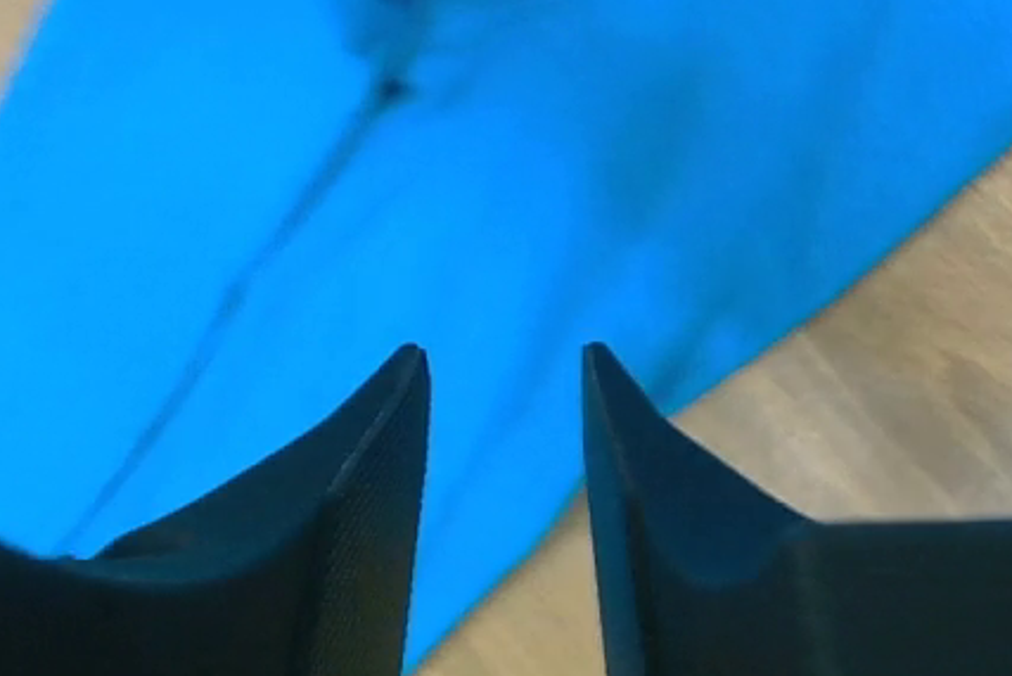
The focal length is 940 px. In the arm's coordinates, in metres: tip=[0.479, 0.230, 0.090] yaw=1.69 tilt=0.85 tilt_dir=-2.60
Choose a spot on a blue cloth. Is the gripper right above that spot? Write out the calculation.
Blue cloth: pixel (513, 13)
Going straight down, the gripper lands at: (641, 296)
Error right in the image ≈ -0.030 m
Error up in the image ≈ 0.063 m
Image right, in the arm's axes = (cos(yaw), sin(yaw)) = (cos(1.69), sin(1.69)) = (-0.119, 0.993)
Image up, in the arm's axes = (-sin(yaw), cos(yaw)) = (-0.993, -0.119)
Move = error right × image right + error up × image up = -0.030 × (-0.119, 0.993) + 0.063 × (-0.993, -0.119) = (-0.059, -0.037) m
New position = tip + move = (0.479, 0.230) + (-0.059, -0.037) = (0.420, 0.193) m
Distance to move = √((-0.059)² + (-0.037)²) = 0.070 m
Lined up (within 0.02 m)? 0.070 ≥ 0.02, so no
